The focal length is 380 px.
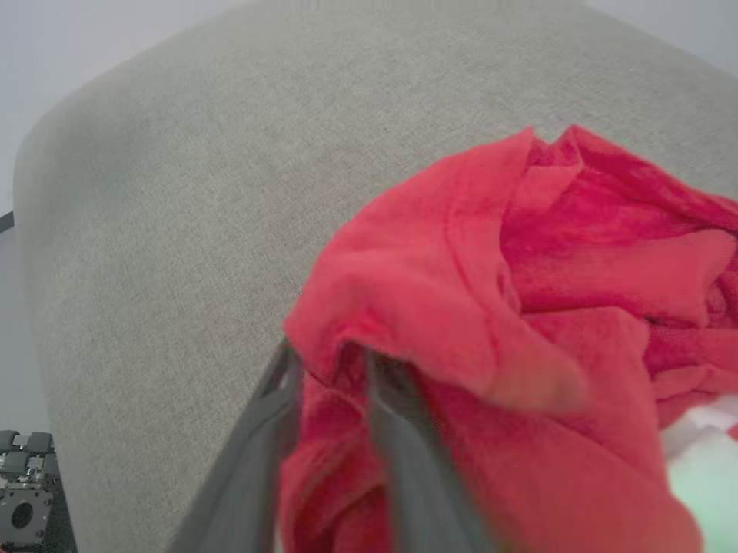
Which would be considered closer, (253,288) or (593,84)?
(253,288)

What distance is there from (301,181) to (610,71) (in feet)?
0.693

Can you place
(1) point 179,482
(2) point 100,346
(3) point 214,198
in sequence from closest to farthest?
(1) point 179,482 → (2) point 100,346 → (3) point 214,198

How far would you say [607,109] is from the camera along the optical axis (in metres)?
0.236

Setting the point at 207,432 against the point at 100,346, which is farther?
the point at 100,346

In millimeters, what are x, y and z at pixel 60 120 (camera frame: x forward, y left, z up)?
(297, 268, 136)

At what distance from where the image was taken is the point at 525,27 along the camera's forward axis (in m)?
0.285

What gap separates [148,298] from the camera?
0.204m

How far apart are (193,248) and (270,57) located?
0.176 metres

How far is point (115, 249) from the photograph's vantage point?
0.222 m

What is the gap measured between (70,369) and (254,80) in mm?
233

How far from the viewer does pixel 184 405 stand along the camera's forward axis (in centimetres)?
17.6

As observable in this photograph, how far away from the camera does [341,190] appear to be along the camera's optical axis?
0.718 ft

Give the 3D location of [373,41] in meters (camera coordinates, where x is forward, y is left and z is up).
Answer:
(0.287, -0.004, 0.178)

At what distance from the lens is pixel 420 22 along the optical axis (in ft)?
0.972

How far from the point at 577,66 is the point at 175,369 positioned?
308mm

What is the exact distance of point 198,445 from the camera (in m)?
0.167

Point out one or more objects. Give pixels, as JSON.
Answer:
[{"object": "garment", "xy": [450, 293]}]
